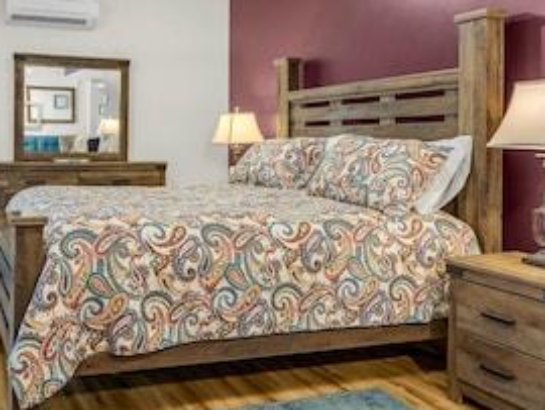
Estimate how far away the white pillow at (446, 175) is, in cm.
302.5
